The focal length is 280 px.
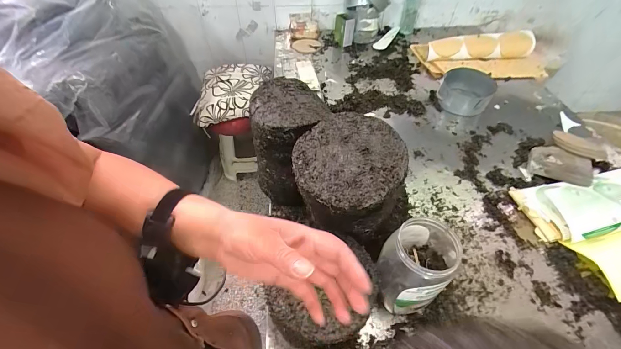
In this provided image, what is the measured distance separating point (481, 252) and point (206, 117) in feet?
3.973

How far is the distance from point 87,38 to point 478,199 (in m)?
1.431

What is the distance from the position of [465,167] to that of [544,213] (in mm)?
234

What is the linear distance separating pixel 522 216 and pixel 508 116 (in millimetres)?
491

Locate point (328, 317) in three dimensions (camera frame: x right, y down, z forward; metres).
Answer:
(0.030, 0.235, 0.453)

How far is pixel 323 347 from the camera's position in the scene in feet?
1.817

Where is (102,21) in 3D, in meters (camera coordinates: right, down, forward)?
(-0.756, -0.555, 1.001)

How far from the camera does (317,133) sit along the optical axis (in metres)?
0.514

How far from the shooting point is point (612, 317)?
60.0 cm

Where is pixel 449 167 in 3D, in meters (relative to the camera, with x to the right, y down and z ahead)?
(0.445, -0.023, 0.881)

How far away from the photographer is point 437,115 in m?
1.058

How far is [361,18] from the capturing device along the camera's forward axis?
1.410 meters

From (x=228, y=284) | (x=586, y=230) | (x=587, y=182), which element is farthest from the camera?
(x=228, y=284)

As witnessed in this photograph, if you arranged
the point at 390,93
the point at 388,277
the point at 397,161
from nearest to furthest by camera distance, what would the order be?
the point at 397,161 → the point at 388,277 → the point at 390,93

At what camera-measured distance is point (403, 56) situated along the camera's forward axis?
1.366 metres

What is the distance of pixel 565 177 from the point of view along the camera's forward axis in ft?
2.628

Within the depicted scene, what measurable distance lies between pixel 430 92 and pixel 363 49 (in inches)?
20.40

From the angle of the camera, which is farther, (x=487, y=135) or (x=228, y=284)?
(x=228, y=284)

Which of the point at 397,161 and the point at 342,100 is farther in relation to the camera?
the point at 342,100

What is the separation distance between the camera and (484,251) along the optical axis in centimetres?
69.5

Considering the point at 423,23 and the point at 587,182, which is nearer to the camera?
the point at 587,182

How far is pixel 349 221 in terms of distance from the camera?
51.7 centimetres

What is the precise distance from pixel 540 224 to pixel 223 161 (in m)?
1.435
